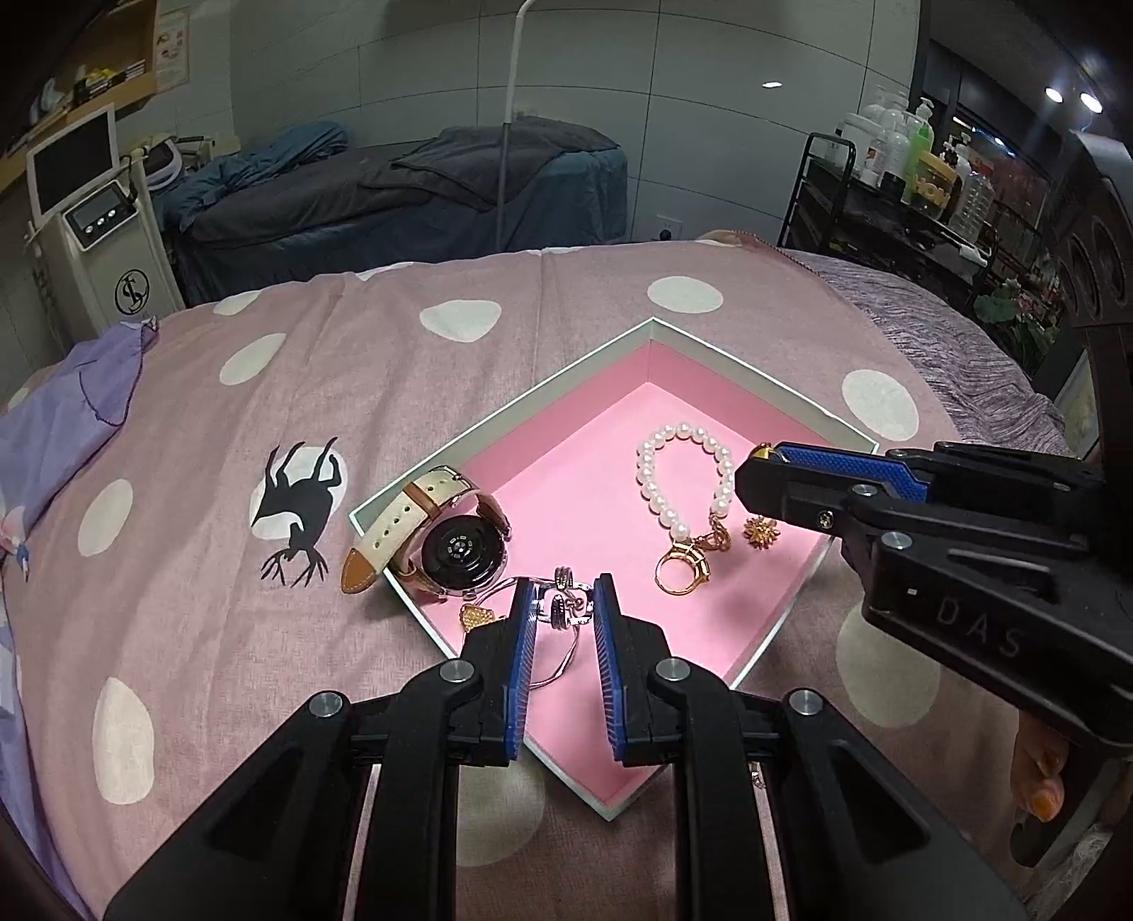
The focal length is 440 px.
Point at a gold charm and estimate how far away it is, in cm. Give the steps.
Location: (686, 551)
Edge pixels: (665, 553), (698, 586)
Size in the image = √((698 − 665)² + (586 − 553)²) = 47 px
Actual size ≈ 2.2 cm
Depth = focal length × actual size / size in the image = 440 × 2.2 / 47 = 20.6 cm
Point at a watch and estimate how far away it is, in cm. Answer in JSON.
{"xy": [458, 555], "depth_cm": 19.3}
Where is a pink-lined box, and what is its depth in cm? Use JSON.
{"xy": [556, 455], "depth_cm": 24.0}
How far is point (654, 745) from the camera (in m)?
0.066
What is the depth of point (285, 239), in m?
0.826
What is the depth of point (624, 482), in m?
0.228
